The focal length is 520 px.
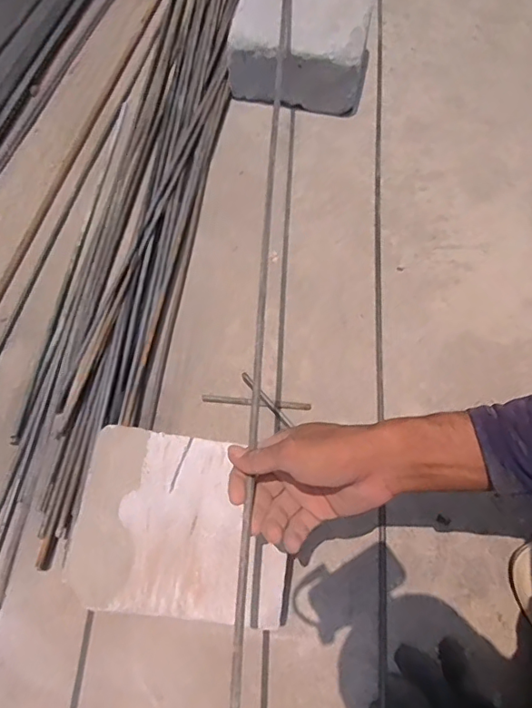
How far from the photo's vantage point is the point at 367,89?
2.873ft

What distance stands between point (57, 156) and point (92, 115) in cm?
9.9

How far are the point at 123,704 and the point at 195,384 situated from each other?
346 mm

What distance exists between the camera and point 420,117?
0.850 metres

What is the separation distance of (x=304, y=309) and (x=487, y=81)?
0.556 meters

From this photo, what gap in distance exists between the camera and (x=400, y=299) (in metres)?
0.695

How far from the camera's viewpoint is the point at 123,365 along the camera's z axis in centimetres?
63.5

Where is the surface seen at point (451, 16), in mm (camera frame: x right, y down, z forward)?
(340, -615, 970)

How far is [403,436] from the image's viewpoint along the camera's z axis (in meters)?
0.362

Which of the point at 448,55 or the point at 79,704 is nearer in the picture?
the point at 79,704

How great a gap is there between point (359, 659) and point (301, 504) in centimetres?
22.3

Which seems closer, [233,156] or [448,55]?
[233,156]

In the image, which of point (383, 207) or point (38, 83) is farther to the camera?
point (38, 83)

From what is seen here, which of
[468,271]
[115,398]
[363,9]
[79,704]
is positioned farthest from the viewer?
[363,9]

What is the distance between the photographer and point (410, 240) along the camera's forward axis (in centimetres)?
74.3

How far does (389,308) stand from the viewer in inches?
27.14

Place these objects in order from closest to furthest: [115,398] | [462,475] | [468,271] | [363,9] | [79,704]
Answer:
[462,475], [79,704], [115,398], [468,271], [363,9]

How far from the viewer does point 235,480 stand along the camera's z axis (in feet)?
1.338

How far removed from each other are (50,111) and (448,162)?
24.80 inches

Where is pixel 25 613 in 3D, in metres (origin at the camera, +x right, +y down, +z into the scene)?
(-0.245, 0.265, 0.521)

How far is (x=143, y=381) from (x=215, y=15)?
2.278 ft

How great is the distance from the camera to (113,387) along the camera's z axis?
2.044ft

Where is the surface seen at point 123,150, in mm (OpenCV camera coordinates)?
(-216, -308, 811)
